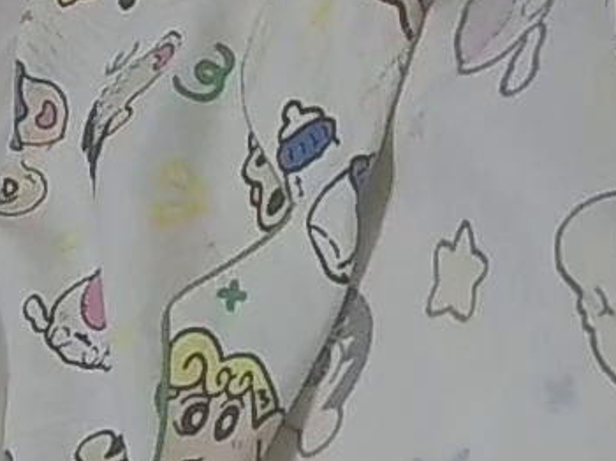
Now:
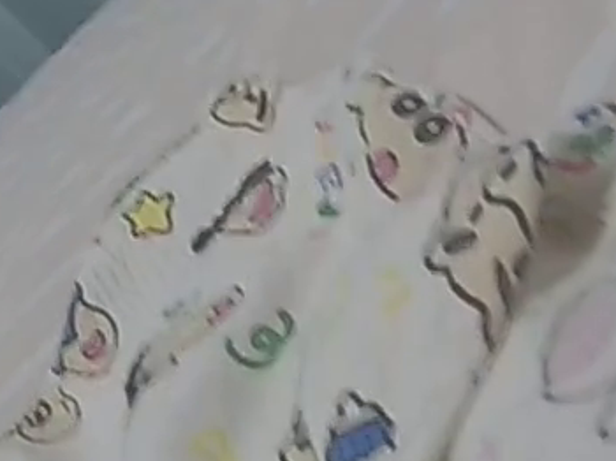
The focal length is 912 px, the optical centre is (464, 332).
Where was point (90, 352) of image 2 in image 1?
[44, 122]
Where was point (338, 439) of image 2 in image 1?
[289, 144]
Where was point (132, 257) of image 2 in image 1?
[65, 25]
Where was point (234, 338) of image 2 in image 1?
[180, 77]
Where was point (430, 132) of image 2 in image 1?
out of view
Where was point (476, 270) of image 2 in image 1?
out of view
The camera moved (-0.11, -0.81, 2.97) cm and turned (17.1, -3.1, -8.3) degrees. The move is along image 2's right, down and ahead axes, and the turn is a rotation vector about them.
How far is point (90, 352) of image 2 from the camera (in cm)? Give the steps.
Match in image 1: (44, 122)
Lens distortion: too large to triangulate
Depth ~ 32.4 cm
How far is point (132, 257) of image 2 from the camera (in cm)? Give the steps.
Match in image 1: (65, 25)
Lens distortion: too large to triangulate
Depth ~ 34.4 cm
